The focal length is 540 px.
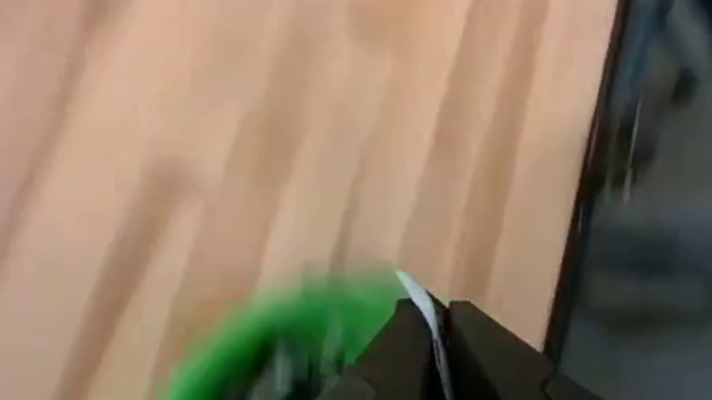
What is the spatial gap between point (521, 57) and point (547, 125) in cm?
6.2

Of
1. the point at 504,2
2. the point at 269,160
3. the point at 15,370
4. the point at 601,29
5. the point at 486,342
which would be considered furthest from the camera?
the point at 601,29

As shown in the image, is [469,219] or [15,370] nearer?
[15,370]

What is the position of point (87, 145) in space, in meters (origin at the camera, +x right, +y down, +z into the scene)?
(-0.162, -0.032, 0.336)

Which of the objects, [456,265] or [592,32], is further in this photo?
[592,32]

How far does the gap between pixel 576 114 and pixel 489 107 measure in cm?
8.9

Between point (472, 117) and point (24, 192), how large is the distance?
1.020ft

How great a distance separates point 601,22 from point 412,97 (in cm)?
21.6

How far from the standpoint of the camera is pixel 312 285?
366 mm

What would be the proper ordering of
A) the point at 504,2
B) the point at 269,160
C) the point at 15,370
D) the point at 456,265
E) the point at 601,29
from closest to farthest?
the point at 15,370 < the point at 269,160 < the point at 456,265 < the point at 504,2 < the point at 601,29

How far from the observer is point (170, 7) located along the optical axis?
0.367m

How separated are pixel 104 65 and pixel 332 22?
15.7 cm

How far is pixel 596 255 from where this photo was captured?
0.447 m

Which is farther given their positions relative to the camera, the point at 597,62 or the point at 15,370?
the point at 597,62

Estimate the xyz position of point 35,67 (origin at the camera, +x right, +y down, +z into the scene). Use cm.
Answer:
(-19.0, -7.8, 33.5)

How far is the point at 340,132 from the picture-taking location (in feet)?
1.284

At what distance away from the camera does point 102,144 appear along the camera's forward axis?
339mm

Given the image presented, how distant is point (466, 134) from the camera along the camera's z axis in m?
0.425

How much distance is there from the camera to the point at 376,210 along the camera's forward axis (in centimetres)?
39.0

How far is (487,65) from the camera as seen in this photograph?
0.443 metres

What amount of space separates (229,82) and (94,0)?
93 mm

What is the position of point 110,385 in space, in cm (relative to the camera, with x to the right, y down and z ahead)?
(-14.4, 11.0, 31.8)

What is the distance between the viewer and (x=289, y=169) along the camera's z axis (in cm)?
37.5
